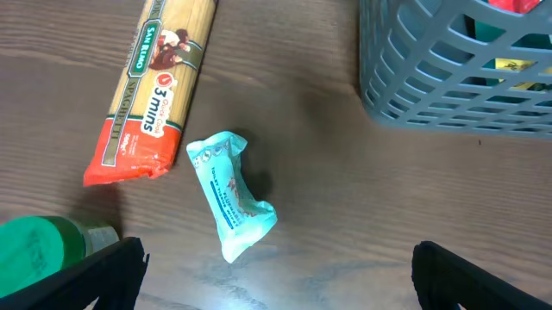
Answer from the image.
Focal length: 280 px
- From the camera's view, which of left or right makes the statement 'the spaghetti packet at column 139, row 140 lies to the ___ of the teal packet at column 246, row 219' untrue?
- Right.
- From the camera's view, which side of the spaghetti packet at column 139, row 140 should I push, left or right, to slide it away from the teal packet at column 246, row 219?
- Right.
